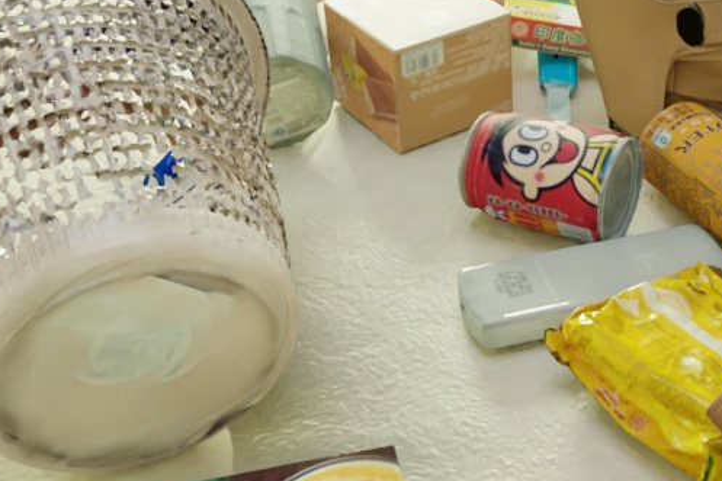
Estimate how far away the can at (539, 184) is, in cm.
78.4
